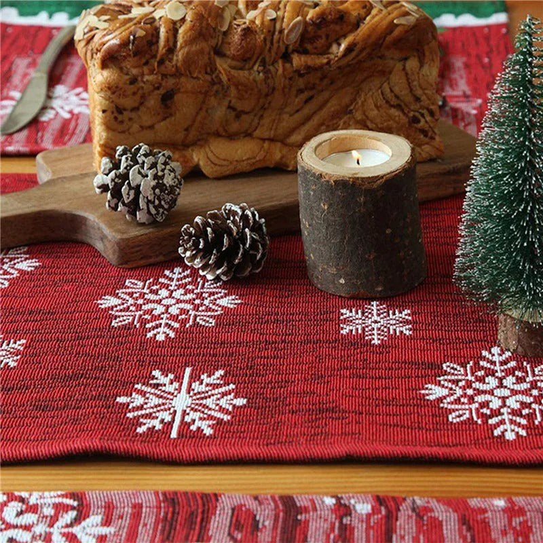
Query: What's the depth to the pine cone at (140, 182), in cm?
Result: roughly 82 cm
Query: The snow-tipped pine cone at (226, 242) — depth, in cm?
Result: roughly 80 cm
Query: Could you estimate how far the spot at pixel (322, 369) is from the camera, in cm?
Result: roughly 74 cm
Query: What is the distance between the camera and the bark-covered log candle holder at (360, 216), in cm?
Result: roughly 78 cm
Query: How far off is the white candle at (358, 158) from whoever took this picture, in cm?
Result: roughly 80 cm
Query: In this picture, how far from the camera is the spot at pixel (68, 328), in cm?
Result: roughly 78 cm
